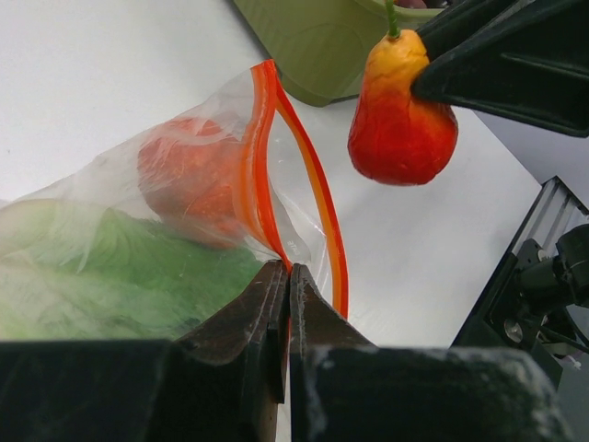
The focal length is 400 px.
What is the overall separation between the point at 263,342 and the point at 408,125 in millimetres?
144

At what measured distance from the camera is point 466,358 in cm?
3.3

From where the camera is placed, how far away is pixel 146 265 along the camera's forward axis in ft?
0.85

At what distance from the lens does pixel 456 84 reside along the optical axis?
179mm

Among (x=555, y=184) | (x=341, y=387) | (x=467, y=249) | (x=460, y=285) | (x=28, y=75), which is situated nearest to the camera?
(x=341, y=387)

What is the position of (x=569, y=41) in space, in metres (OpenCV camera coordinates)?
(0.117, -0.076, 0.166)

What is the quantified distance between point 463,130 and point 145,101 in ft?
1.67

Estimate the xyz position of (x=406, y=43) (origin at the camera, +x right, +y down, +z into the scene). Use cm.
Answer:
(5.0, -8.0, 17.9)

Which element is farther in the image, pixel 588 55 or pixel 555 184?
pixel 555 184

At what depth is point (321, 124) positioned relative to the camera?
520mm

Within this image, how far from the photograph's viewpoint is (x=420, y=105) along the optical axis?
0.612ft

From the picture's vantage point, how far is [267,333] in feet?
0.29

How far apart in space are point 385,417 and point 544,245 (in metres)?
0.69

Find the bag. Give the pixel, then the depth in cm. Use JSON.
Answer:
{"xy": [91, 249], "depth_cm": 27.9}

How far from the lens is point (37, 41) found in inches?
15.67

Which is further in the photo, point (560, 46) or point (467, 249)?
point (467, 249)

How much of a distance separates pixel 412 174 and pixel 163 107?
314 mm

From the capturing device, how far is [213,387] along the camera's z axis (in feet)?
0.15
